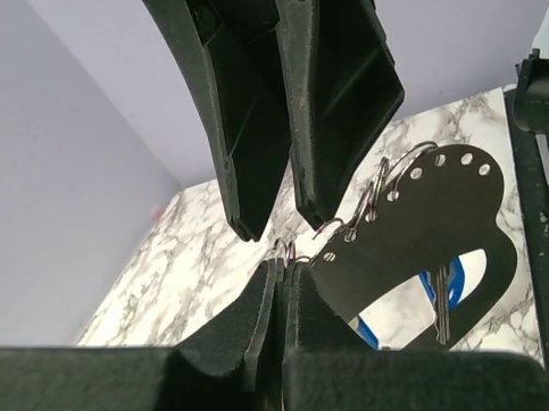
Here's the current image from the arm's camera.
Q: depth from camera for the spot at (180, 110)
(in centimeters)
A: 93.0 centimeters
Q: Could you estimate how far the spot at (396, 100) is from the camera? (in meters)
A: 0.185 meters
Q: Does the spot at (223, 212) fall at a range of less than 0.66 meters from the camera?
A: No
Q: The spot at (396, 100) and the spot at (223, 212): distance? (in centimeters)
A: 67.3 centimeters
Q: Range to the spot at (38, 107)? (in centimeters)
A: 82.2 centimeters
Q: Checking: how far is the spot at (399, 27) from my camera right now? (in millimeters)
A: 689 millimeters
